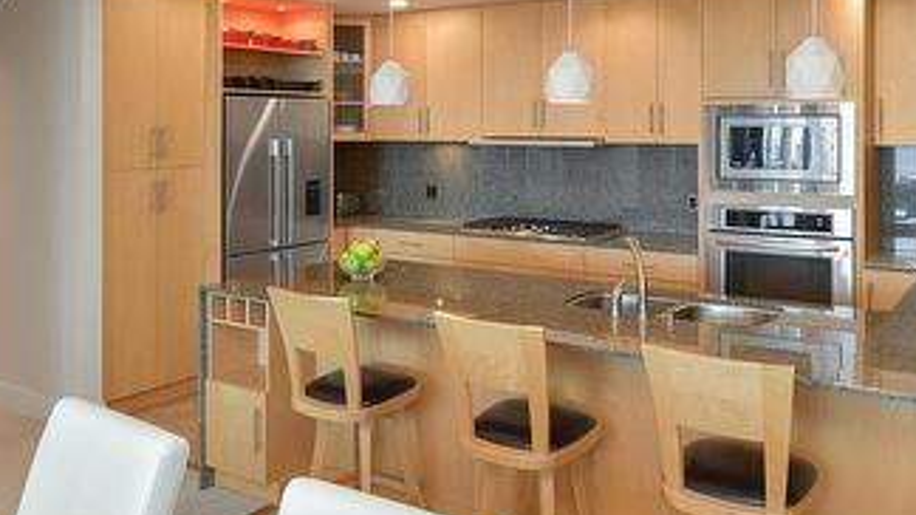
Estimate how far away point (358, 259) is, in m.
3.616
